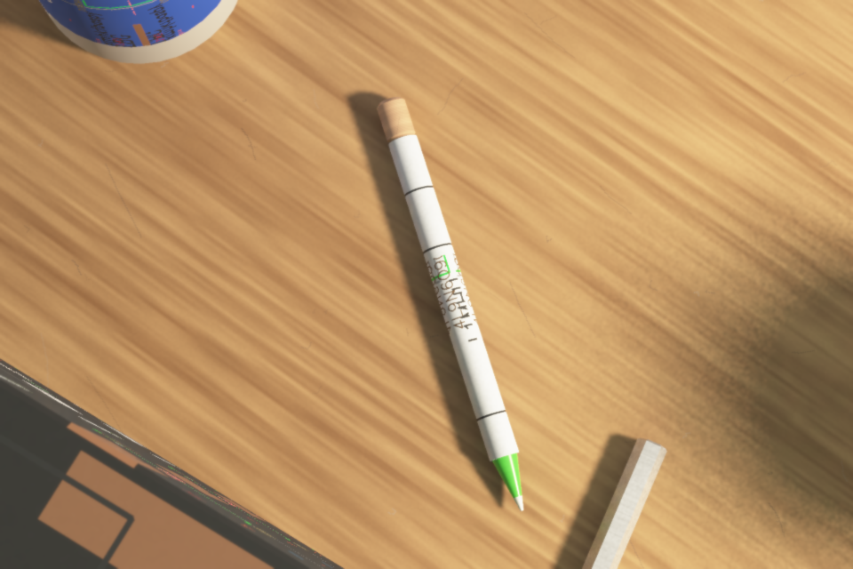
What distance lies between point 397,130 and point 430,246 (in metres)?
0.031

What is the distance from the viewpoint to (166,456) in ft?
1.531

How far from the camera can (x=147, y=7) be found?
44.1 cm

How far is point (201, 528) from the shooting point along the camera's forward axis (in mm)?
239

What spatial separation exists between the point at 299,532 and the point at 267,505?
10 mm

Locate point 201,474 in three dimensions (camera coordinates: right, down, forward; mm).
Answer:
(-56, 47, 466)

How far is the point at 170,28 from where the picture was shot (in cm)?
46.1

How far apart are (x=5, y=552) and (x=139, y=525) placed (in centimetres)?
1.7

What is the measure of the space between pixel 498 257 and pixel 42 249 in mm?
116

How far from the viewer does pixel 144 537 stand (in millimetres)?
239

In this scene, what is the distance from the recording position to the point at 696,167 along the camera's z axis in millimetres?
479

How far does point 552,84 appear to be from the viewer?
48.3 centimetres

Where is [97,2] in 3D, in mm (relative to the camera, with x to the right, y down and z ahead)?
(-76, -65, 433)

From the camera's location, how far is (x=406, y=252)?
47.5 cm

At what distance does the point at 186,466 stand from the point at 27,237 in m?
0.071

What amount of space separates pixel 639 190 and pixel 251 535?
0.257 metres

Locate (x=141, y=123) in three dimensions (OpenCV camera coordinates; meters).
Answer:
(-0.073, -0.041, 0.481)

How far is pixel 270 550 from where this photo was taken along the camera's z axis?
9.40 inches
